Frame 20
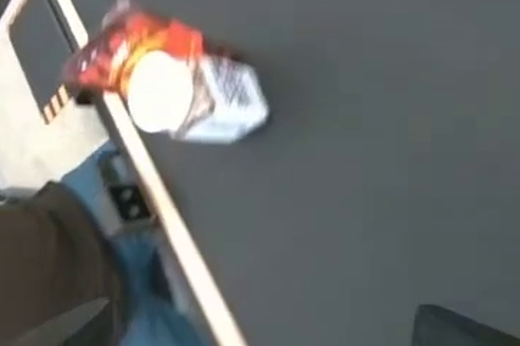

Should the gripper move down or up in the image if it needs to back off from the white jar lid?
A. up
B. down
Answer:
B
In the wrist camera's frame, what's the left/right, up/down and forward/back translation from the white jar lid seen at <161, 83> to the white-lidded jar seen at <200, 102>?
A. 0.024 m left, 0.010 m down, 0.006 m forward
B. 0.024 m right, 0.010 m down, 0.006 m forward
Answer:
B
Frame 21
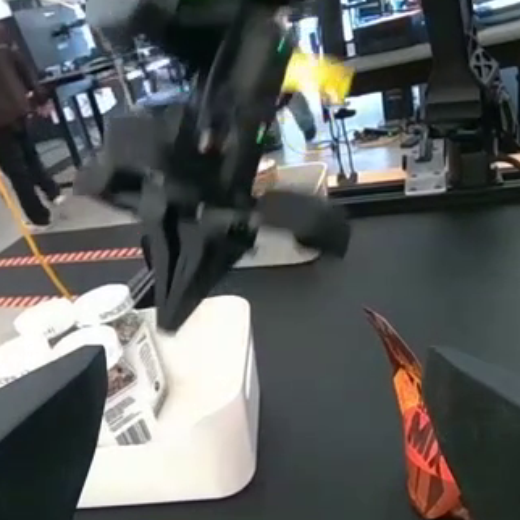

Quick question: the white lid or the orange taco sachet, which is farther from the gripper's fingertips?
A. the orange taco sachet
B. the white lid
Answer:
B
